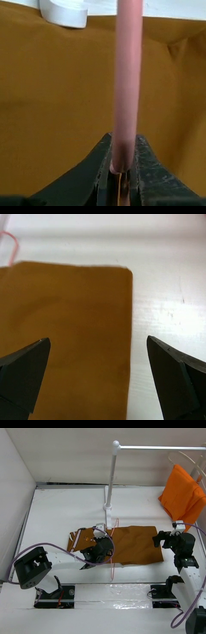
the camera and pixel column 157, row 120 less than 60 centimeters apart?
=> Yes
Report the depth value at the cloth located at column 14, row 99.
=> 22.5 centimeters
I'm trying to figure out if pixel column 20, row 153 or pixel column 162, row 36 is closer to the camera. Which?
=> Pixel column 20, row 153
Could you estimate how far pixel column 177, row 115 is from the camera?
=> 25.7 centimeters
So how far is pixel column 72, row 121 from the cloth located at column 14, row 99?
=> 4.1 centimeters
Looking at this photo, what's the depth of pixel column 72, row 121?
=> 23.5 centimeters
